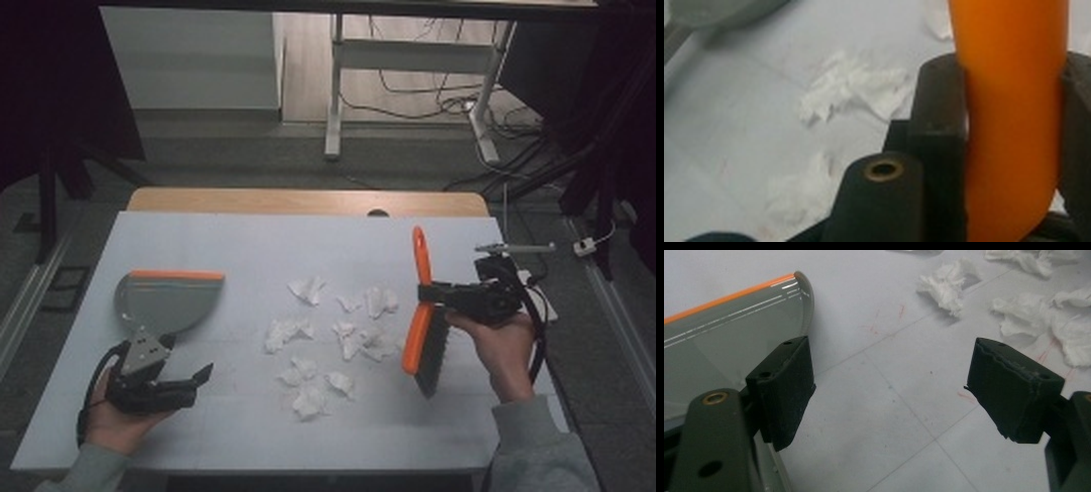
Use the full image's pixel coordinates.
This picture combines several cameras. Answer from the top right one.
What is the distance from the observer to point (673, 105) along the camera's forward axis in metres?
0.476

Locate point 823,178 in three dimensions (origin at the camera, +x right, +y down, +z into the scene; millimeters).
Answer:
(-33, 36, 330)

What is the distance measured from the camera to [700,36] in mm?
505

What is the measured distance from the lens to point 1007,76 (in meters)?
0.088

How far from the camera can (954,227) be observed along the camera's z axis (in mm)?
79

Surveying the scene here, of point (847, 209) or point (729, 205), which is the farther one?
point (729, 205)

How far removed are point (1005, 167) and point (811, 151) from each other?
0.261 meters

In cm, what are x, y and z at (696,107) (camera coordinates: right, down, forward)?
(-15.4, -1.3, 45.6)

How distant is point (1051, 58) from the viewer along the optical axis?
0.286ft

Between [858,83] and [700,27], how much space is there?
22.2 cm

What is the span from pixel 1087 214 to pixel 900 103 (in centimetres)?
23.8

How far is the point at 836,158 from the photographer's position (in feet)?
1.083

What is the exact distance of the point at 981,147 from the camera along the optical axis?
95 mm

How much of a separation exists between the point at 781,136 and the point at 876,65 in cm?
8.8

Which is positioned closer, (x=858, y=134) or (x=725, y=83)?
(x=858, y=134)

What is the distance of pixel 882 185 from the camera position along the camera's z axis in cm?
7.0

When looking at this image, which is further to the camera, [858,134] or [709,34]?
[709,34]

